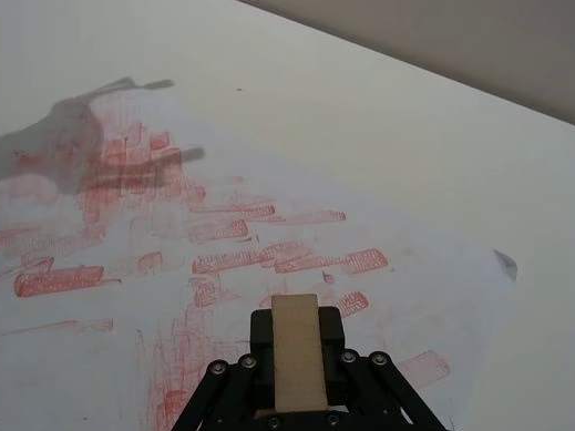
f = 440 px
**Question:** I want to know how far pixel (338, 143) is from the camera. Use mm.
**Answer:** 260

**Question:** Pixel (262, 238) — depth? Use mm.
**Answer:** 222

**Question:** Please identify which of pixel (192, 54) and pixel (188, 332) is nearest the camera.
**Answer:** pixel (188, 332)

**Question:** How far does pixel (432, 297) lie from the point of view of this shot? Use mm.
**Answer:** 199

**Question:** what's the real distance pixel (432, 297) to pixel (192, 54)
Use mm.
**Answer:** 243

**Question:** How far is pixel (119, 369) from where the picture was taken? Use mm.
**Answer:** 178

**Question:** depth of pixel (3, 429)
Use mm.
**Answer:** 161

